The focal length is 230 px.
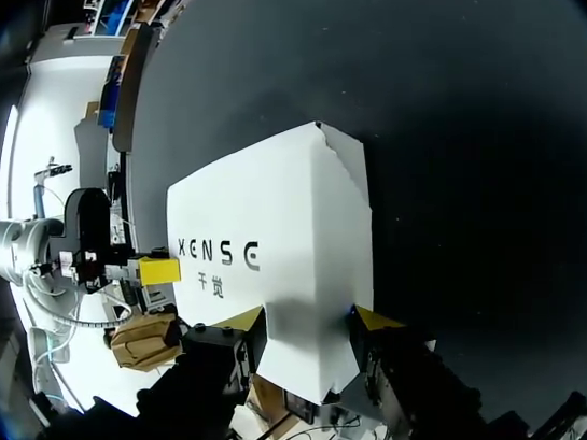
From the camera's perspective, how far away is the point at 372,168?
0.114 m

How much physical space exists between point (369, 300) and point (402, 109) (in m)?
0.105

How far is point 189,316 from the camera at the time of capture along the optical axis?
199mm

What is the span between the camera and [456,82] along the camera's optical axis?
76 mm

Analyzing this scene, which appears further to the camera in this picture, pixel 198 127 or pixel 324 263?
pixel 198 127

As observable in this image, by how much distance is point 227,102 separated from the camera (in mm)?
195

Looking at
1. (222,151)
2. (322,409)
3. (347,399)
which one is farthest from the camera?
(322,409)

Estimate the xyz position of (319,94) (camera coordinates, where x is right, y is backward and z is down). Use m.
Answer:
(0.015, -0.130, -0.081)

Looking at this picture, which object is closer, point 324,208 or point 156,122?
point 324,208

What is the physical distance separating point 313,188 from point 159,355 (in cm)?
245.2

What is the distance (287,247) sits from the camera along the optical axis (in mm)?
103

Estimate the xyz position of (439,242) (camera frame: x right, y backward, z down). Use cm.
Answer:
(7.1, -9.4, 1.0)

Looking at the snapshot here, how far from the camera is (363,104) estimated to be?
112 millimetres

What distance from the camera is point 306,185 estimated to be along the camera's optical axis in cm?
9.4

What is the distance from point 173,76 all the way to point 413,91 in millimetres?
403

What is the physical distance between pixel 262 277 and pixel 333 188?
58mm

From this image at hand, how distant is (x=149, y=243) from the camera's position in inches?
18.42

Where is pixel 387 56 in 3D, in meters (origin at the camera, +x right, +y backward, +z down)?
(0.051, -0.097, -0.095)

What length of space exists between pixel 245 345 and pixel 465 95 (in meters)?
0.151

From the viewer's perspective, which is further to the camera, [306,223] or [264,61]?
[264,61]

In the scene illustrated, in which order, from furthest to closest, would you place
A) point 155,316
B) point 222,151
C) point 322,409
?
point 155,316 > point 322,409 > point 222,151

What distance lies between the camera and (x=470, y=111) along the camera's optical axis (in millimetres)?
75

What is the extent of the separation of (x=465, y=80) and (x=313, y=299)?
0.132 meters
